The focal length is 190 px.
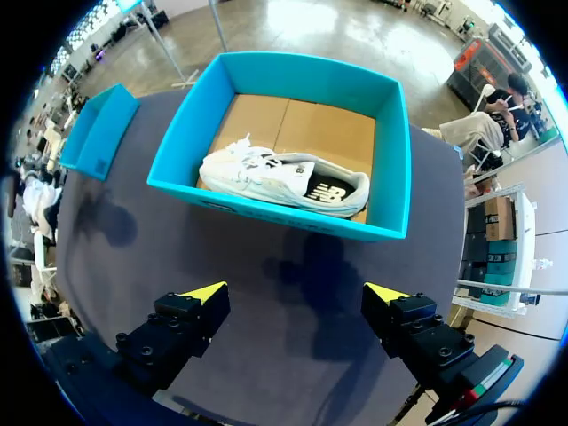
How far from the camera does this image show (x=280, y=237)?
13.55 inches

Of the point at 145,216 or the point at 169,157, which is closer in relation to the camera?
the point at 169,157

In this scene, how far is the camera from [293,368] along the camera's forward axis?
30.5cm

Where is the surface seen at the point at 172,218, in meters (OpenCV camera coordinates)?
(-0.270, 0.001, 0.344)

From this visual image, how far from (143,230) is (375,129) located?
599 millimetres

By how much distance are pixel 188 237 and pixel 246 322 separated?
0.684ft

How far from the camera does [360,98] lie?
32.6 centimetres

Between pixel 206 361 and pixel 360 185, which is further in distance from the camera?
pixel 206 361

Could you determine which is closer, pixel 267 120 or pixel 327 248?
pixel 327 248

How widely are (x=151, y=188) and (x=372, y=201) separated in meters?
0.502

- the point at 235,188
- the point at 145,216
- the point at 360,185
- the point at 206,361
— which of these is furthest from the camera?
the point at 145,216

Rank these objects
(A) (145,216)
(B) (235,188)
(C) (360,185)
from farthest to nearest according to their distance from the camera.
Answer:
(A) (145,216) → (B) (235,188) → (C) (360,185)

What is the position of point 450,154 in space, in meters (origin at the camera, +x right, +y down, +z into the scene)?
(0.450, -0.186, 0.385)

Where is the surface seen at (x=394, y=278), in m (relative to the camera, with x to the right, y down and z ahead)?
(0.204, 0.125, 0.337)

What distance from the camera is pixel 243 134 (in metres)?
0.365

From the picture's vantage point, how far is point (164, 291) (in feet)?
1.052

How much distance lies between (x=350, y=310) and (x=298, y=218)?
0.232 m

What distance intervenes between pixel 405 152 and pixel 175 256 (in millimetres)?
466

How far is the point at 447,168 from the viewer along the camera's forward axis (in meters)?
0.378

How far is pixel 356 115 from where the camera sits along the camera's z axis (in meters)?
0.378

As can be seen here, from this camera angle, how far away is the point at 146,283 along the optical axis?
0.320 m

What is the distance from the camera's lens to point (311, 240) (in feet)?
1.131

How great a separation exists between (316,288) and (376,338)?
187 millimetres
